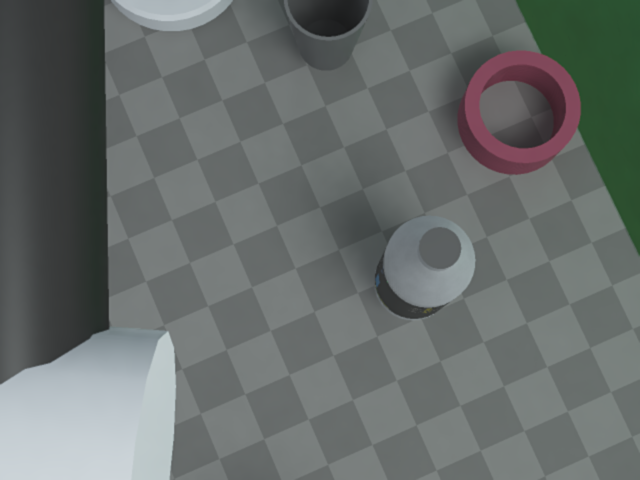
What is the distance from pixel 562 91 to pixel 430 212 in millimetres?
157

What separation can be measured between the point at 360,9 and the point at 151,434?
2.006ft

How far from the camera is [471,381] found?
95.1cm

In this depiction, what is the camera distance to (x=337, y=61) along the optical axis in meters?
0.963

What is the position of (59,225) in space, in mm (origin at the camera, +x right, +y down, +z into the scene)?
(-90, -5, 372)

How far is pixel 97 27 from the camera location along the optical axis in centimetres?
39.3

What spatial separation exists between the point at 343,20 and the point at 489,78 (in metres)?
0.146

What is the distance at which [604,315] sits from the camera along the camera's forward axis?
961mm

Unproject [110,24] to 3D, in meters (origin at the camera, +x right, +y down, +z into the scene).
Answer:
(-0.194, -0.200, 0.998)

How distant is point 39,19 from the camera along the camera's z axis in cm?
36.7

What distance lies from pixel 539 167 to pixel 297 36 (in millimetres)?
249

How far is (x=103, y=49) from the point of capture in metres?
0.398

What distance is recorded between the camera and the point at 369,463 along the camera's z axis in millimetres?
939

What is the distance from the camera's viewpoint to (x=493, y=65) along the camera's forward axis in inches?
37.23

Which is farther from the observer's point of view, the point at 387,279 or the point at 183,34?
the point at 183,34

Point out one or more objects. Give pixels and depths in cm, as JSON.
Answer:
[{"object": "bottle", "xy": [424, 267], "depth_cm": 78.1}]

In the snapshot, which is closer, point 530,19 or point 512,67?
point 512,67

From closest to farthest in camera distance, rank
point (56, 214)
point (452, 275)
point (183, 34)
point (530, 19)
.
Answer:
point (56, 214), point (452, 275), point (183, 34), point (530, 19)
